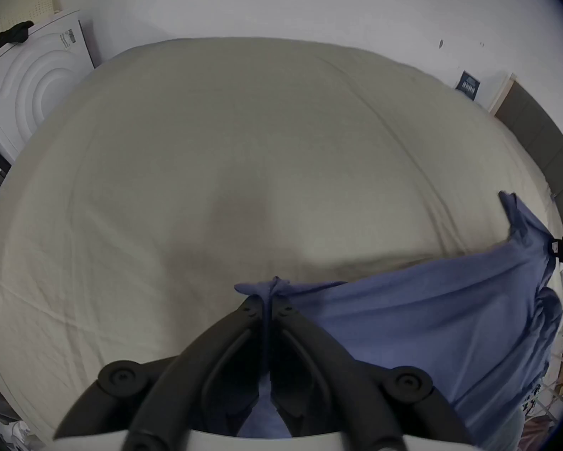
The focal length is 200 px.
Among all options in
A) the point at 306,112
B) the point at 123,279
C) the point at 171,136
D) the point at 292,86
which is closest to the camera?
the point at 123,279

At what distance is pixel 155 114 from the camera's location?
22.6cm

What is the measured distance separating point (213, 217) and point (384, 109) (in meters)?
0.330

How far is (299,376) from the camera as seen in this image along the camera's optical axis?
68mm

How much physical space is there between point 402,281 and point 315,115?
22.6 centimetres

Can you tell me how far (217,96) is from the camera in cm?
25.1

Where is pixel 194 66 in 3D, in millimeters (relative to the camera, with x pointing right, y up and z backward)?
(-183, 341, -314)

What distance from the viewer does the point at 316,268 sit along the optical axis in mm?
156

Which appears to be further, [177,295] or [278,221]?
[278,221]

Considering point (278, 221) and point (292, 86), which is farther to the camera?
point (292, 86)

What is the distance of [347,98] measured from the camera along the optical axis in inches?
11.14

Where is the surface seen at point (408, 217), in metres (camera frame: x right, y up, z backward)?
(0.133, 0.007, -0.187)

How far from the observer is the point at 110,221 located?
0.497ft

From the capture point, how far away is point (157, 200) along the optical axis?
6.56 inches

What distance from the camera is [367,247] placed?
0.552 feet

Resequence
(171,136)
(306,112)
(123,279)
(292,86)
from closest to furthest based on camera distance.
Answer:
(123,279) → (171,136) → (306,112) → (292,86)

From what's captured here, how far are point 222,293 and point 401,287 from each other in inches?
5.74

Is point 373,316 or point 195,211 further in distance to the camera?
point 195,211

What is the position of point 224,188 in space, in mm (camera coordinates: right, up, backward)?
(-52, 34, -179)

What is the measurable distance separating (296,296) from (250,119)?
0.210 m

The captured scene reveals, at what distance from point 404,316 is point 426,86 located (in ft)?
2.291

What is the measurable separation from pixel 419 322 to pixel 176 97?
16.63 inches

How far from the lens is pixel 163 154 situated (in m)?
0.192
